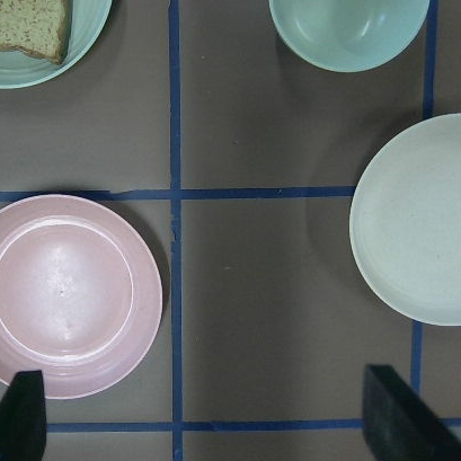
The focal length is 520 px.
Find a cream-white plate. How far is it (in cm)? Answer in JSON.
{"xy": [433, 215], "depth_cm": 50.5}
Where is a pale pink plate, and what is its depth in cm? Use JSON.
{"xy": [58, 285], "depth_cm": 52.3}
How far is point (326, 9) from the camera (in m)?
0.485
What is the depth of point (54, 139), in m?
0.509
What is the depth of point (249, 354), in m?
0.530
